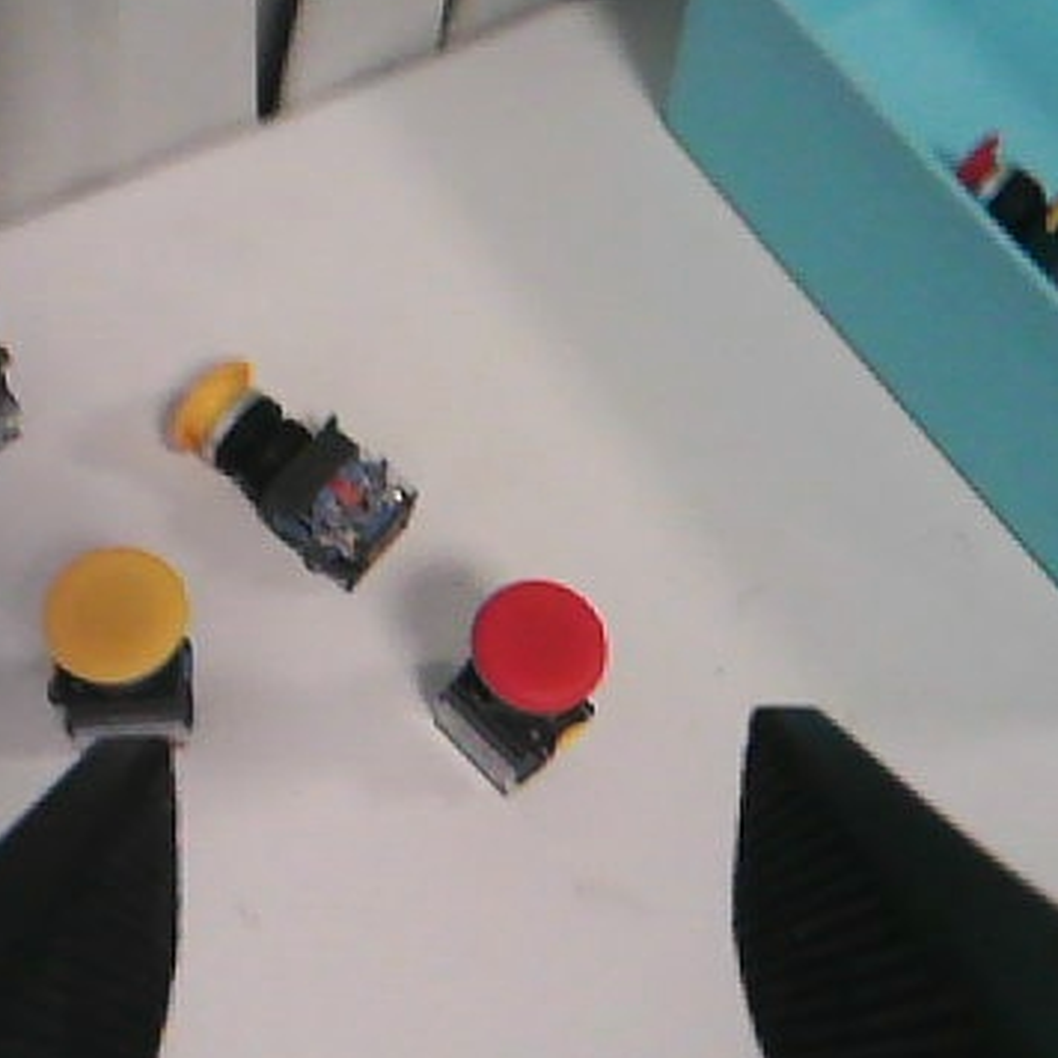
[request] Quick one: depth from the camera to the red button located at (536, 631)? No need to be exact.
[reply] From the viewpoint of this photo, the red button located at (536, 631) is 16 in away.
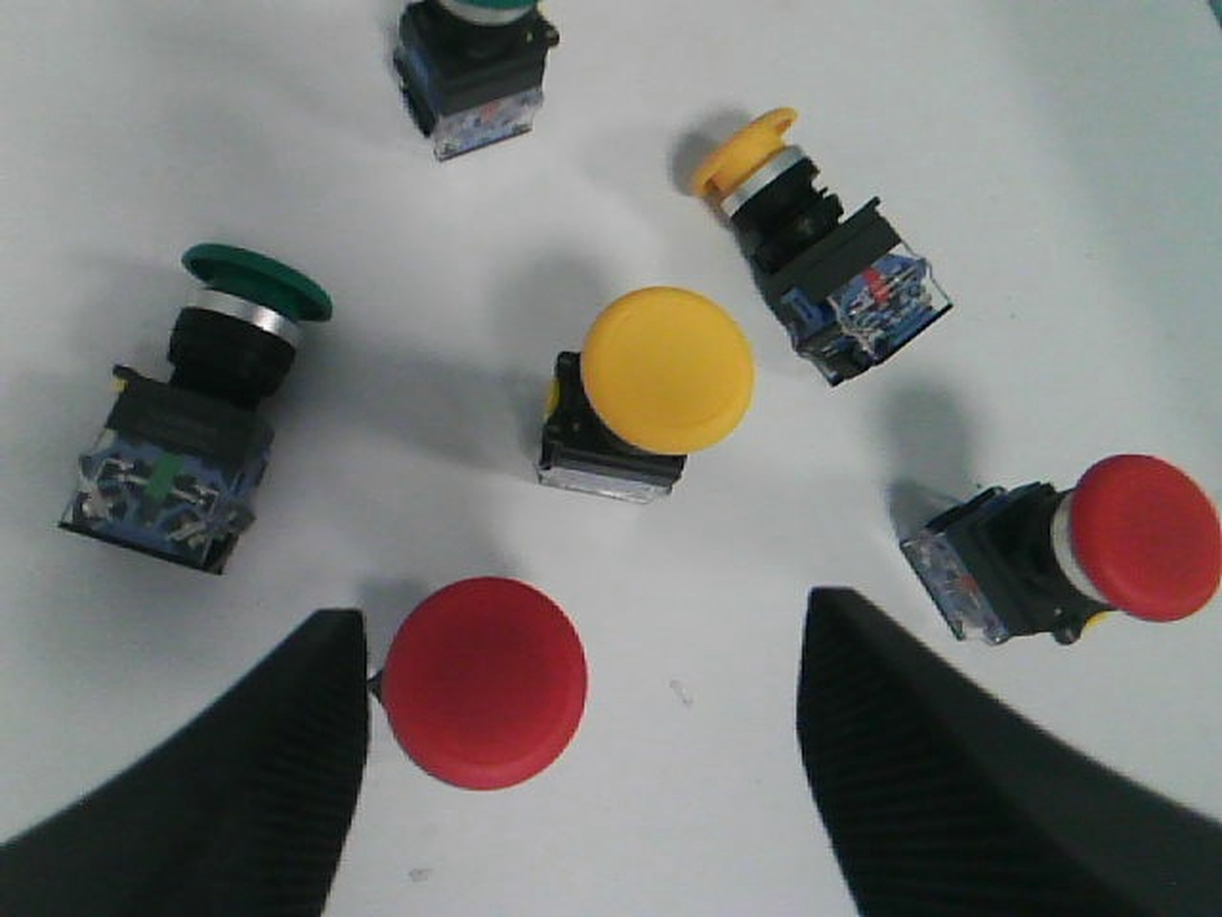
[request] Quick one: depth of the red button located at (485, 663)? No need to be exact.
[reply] From the viewpoint of this photo, the red button located at (485, 663) is 7 in away.
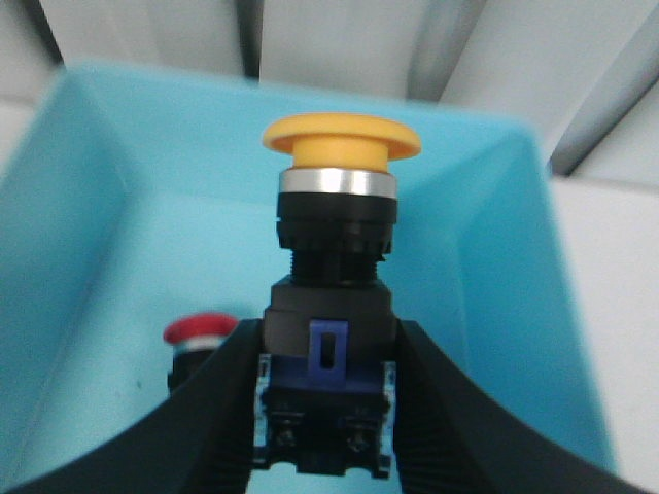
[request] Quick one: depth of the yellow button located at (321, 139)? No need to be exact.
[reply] From the viewpoint of this photo, the yellow button located at (321, 139) is 5 in away.
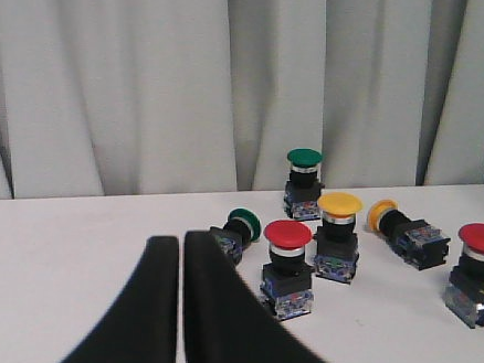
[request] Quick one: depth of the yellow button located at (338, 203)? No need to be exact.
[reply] From the viewpoint of this photo, the yellow button located at (338, 203) is 19 in away.
